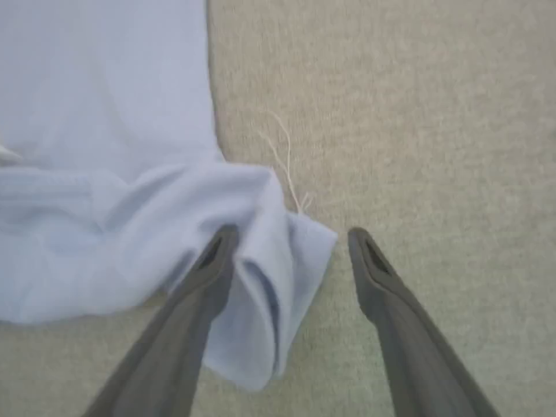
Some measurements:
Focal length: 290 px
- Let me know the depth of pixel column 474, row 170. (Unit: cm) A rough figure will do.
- Depth: 12 centimetres.
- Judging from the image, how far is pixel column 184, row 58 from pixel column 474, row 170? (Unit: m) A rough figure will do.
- 0.15 metres or so.
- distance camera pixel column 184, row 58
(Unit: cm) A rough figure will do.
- Approximately 15 centimetres.
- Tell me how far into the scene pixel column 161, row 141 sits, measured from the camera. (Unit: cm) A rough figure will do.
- It's about 14 centimetres away.
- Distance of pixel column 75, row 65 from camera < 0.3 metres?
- Yes.
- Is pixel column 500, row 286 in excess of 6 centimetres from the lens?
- Yes.
